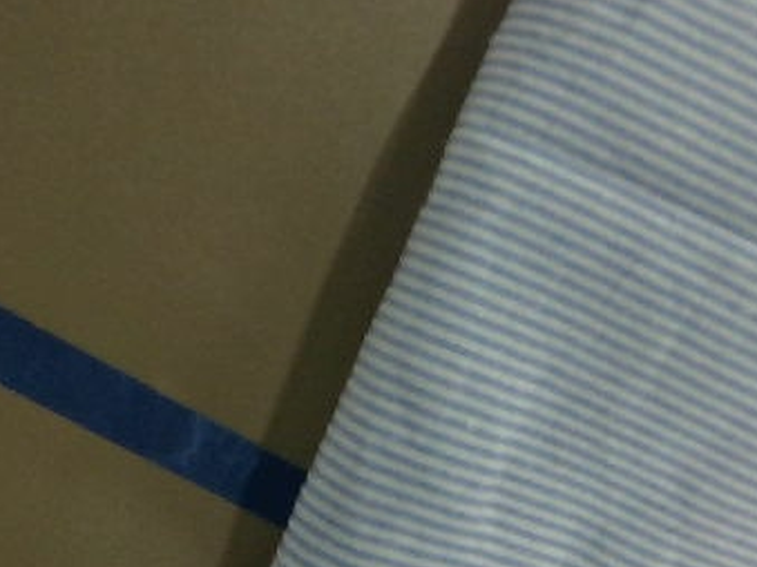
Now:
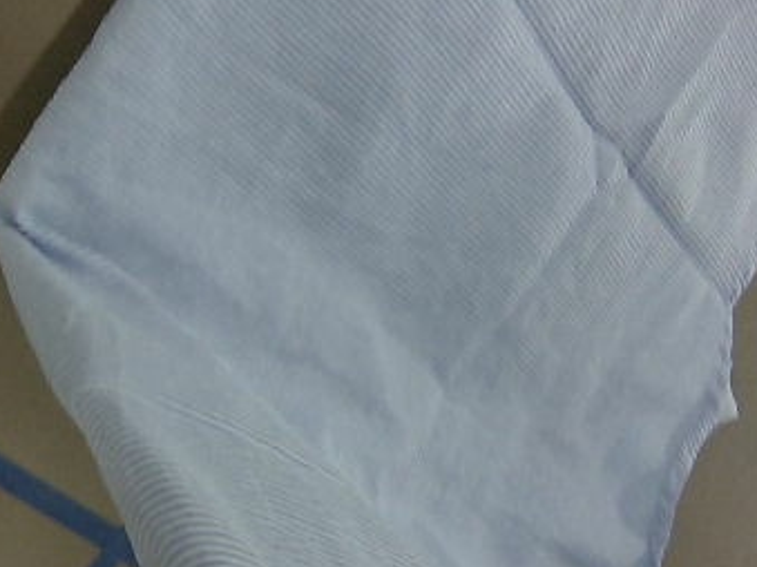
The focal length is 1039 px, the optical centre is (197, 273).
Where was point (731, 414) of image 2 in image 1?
out of view
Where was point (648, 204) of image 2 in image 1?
out of view
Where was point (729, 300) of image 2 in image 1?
out of view
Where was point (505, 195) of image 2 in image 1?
out of view
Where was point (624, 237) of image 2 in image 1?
out of view
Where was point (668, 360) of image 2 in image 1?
out of view
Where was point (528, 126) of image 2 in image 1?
out of view
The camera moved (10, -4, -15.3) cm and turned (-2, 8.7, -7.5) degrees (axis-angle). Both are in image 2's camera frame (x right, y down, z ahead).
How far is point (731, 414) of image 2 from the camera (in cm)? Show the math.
In image 1: out of view, so can't triangulate
Estimated depth ≈ 49.9 cm
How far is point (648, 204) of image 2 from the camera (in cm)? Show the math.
In image 1: out of view, so can't triangulate
Estimated depth ≈ 42.5 cm
